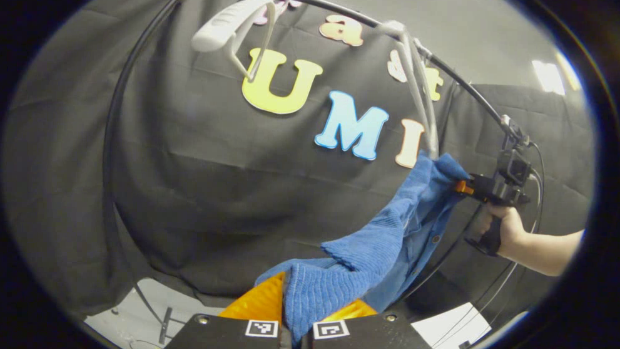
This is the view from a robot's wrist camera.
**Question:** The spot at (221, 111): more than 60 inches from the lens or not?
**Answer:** No.

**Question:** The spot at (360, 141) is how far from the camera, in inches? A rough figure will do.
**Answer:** 37 inches or so.

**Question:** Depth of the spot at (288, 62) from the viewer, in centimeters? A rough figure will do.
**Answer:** It's 78 centimeters away.

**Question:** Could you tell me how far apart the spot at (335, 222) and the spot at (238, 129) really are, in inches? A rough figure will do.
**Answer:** Best guess: 26 inches.

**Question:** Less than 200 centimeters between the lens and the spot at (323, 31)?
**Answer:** Yes.

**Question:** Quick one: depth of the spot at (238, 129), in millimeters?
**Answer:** It's 714 millimeters away.

